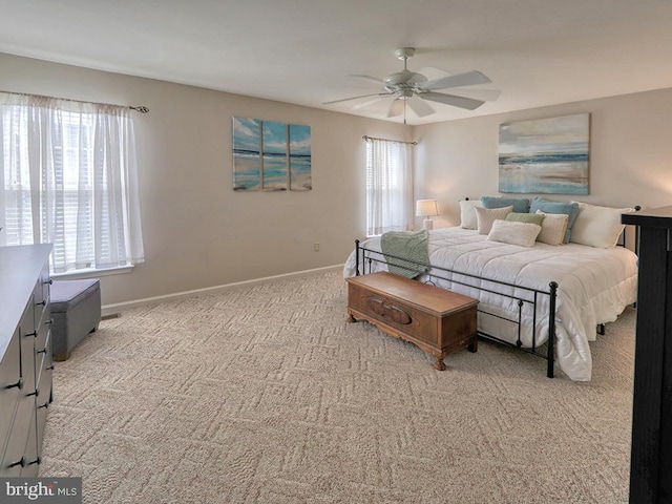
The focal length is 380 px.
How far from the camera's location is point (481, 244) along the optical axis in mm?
3818

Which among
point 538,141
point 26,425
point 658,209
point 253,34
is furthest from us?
point 538,141

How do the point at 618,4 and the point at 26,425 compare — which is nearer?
the point at 26,425

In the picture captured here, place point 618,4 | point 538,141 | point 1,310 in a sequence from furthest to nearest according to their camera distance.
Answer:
1. point 538,141
2. point 618,4
3. point 1,310

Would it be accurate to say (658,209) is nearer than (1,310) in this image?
Yes

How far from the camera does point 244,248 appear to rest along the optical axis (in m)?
4.82

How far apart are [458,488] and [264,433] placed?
3.28 feet

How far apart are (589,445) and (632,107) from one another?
4.04 metres

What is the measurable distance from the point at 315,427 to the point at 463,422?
83 centimetres

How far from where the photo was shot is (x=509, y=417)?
2.15m

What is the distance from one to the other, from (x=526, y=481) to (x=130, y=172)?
415cm

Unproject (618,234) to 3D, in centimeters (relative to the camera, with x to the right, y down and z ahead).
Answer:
(291, -18, 386)

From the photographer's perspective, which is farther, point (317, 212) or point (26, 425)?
point (317, 212)

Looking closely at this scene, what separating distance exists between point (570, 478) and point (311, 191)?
437cm

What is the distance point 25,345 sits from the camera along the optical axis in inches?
56.1

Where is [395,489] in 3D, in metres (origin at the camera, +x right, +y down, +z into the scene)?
(0.26, 1.04, 1.64)

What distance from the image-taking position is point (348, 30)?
2697 mm

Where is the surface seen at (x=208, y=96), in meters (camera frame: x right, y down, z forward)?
(-1.48, -1.80, 4.34)

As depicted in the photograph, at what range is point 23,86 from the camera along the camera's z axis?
10.9 ft

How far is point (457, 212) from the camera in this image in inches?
240

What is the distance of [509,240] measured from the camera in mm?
3881

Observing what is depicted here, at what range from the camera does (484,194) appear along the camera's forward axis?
18.6ft

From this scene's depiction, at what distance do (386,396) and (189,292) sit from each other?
294cm
